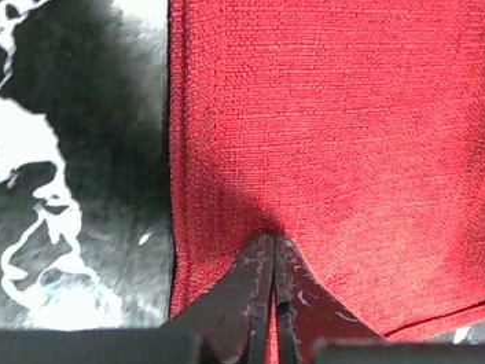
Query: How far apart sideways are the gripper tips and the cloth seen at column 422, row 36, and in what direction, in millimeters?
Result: Roughly 38 millimeters right.
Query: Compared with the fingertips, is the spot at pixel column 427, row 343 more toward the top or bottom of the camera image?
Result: The spot at pixel column 427, row 343 is nearer the bottom of the camera image than the fingertips.
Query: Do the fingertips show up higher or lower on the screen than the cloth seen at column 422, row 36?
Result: In the picture, the fingertips appear lower than the cloth seen at column 422, row 36.
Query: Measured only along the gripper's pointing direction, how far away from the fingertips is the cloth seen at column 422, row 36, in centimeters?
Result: 3.8 centimeters.
